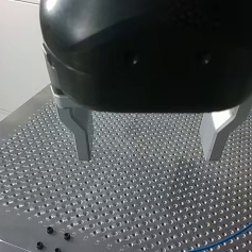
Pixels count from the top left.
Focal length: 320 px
Who's farther from the camera here, the spot at pixel (28, 106) or the spot at pixel (2, 196)?
[A] the spot at pixel (28, 106)
[B] the spot at pixel (2, 196)
[A] the spot at pixel (28, 106)
Depth of the spot at pixel (230, 225) from the viewer?
[A] 30 cm
[B] 55 cm
[B] 55 cm
Which is closer: the spot at pixel (166, 214), the spot at pixel (142, 142)?
[A] the spot at pixel (142, 142)
[B] the spot at pixel (166, 214)
[B] the spot at pixel (166, 214)
What is the direct line distance between the spot at pixel (2, 196) and the spot at pixel (142, 142)?
[A] 62 cm
[B] 16 cm
[C] 8 cm
[D] 32 cm
[D] 32 cm
So how far away from us is the spot at pixel (76, 223) in this picture?
[A] 79 cm
[B] 53 cm
[C] 35 cm
[B] 53 cm
